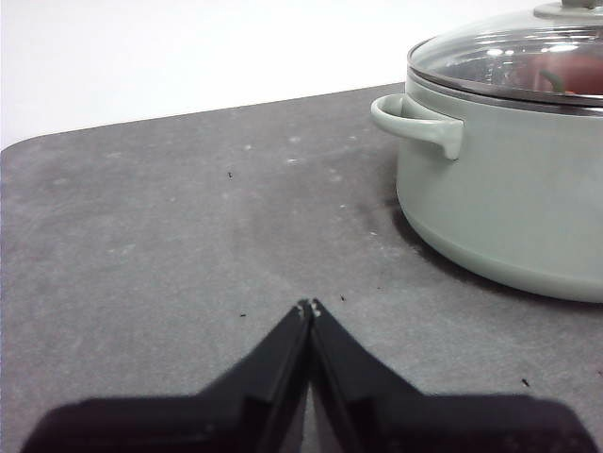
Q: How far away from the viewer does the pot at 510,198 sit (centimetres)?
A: 25.4 cm
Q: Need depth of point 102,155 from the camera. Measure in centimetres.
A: 61.5 cm
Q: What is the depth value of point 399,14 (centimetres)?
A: 75.7 cm
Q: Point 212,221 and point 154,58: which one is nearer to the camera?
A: point 212,221
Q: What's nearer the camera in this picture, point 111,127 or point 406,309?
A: point 406,309
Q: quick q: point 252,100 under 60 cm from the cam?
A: no
